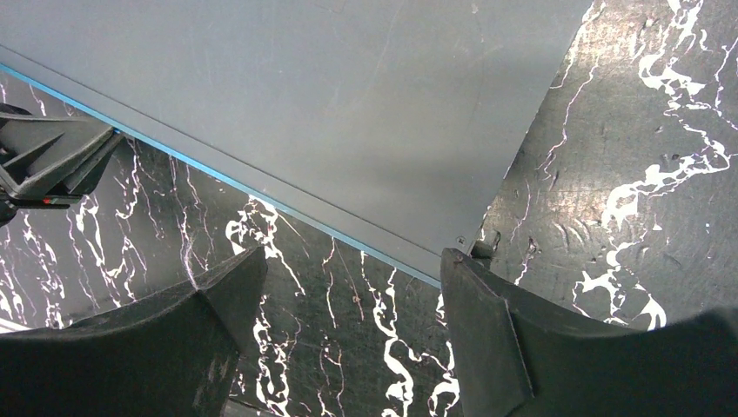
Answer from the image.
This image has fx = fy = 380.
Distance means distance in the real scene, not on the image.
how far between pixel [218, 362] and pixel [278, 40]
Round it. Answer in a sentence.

In the real scene, pixel [218, 362] and pixel [278, 40] are separated by 18 cm, point to point.

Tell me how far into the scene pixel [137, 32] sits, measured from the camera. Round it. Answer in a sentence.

Pixel [137, 32] has a depth from the camera of 25 cm.

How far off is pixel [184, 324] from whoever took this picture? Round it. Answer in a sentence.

The distance from the camera to pixel [184, 324] comes out to 8 cm.

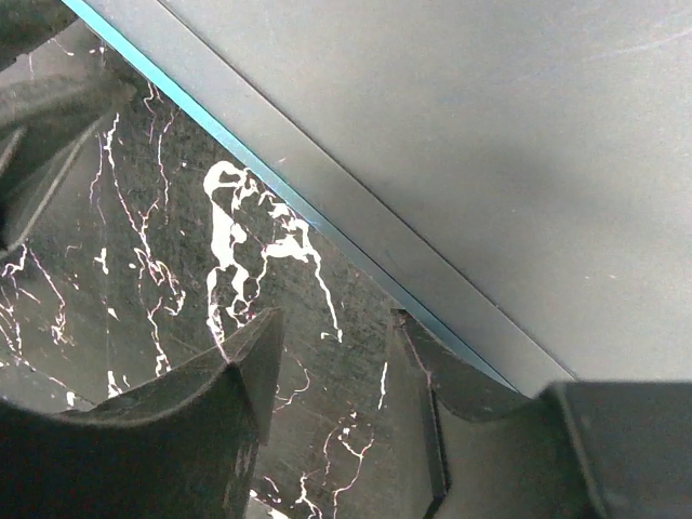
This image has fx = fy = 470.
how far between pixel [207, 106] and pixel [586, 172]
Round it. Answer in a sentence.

In the real scene, pixel [207, 106] and pixel [586, 172] are separated by 10 cm, point to point.

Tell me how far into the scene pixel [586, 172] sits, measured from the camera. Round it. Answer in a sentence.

Pixel [586, 172] has a depth from the camera of 10 cm.

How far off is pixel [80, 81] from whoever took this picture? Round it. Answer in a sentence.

The distance from the camera to pixel [80, 81] comes out to 15 cm.

